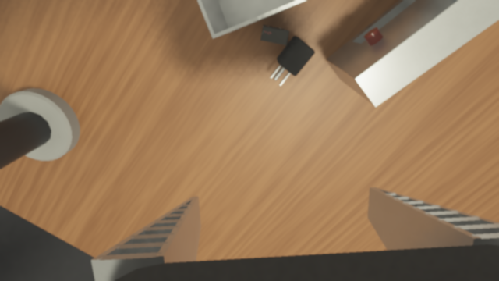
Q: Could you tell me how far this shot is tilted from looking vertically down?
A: 22 degrees
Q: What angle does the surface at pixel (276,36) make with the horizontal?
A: 0 degrees
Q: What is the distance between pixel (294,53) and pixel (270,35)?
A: 54 mm
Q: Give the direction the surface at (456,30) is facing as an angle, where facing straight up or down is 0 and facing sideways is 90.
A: 0 degrees
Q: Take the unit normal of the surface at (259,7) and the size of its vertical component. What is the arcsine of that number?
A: 90 degrees
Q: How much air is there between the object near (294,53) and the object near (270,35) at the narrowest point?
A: 8 mm
